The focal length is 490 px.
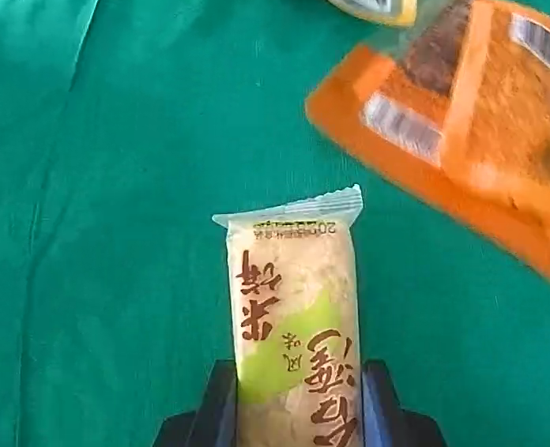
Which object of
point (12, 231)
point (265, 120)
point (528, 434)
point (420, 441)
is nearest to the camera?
point (420, 441)

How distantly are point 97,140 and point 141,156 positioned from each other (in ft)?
0.062

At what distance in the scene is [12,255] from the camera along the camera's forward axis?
0.453ft

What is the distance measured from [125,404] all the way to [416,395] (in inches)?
3.06

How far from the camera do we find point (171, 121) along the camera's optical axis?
163mm

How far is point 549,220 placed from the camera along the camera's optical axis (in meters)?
0.144

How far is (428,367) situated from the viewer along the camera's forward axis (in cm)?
12.5

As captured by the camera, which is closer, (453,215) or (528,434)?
(528,434)

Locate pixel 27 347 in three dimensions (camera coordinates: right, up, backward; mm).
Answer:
(-72, -35, -125)

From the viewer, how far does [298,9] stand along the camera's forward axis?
0.195 m

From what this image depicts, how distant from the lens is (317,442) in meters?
0.102

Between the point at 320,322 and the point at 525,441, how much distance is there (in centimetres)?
7.0

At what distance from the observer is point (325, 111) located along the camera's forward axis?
0.542 ft

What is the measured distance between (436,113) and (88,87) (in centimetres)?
12.7

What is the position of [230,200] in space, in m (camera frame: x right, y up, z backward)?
(-0.014, 0.007, -0.149)

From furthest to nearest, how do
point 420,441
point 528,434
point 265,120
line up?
point 265,120 → point 528,434 → point 420,441

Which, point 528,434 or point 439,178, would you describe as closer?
point 528,434

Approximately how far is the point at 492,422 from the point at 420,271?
1.94 inches

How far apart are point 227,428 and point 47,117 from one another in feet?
0.430

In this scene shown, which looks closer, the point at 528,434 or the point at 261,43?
the point at 528,434

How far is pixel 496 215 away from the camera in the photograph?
14.7 centimetres

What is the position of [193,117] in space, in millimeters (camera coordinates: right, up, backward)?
(-28, 37, -164)

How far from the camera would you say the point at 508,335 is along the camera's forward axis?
130 millimetres
